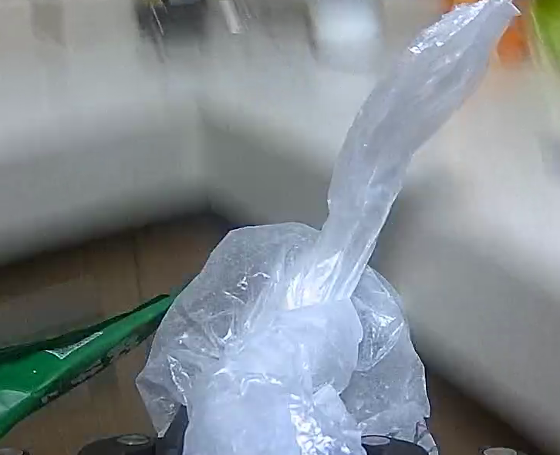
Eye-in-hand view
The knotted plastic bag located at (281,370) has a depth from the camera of 10.9cm.
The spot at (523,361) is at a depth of 17.8cm.
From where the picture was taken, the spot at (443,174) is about 22.1cm away.
